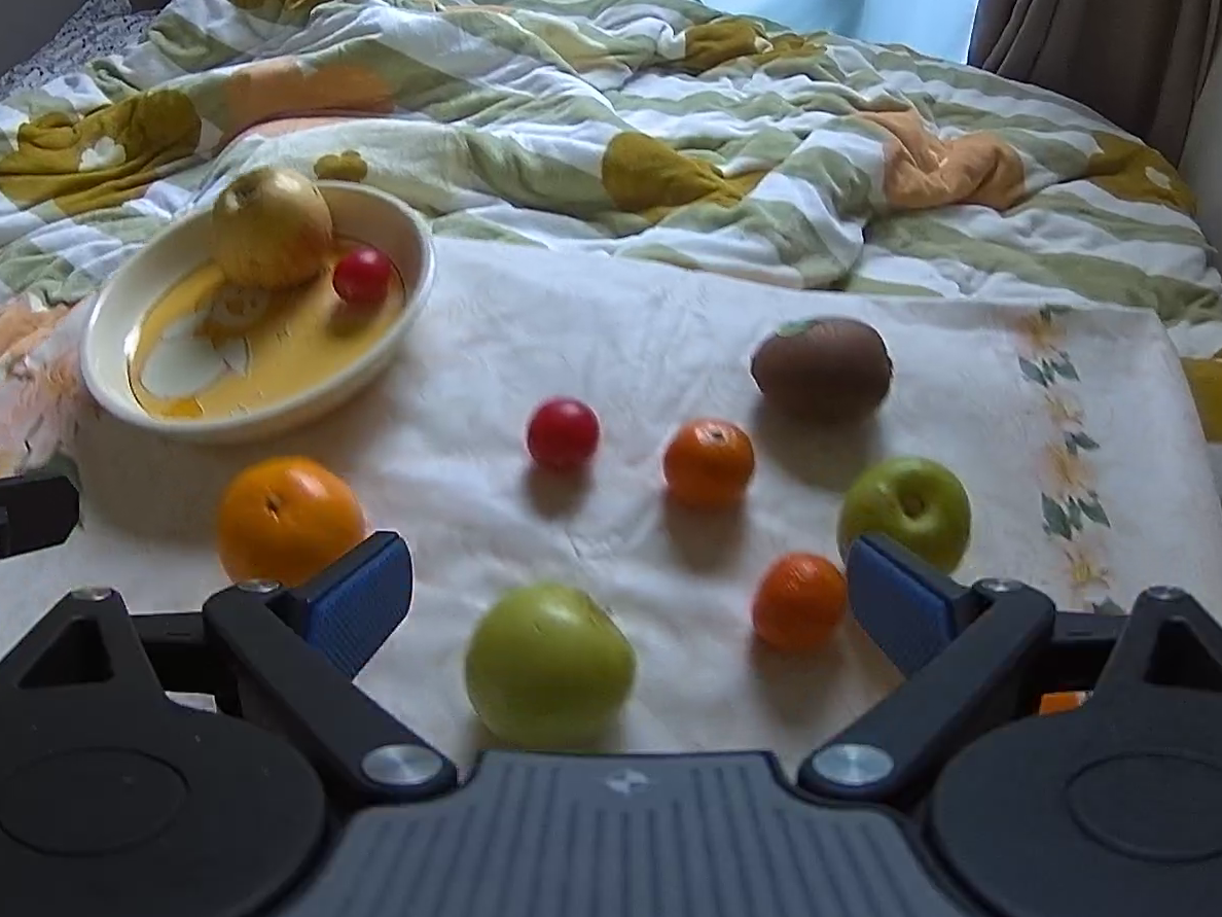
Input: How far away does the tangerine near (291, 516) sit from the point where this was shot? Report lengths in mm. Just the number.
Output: 248
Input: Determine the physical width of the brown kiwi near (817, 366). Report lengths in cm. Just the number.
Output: 6.3
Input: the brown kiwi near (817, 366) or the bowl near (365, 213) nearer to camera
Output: brown kiwi
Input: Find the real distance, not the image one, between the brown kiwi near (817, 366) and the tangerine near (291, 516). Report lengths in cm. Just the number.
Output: 22.1
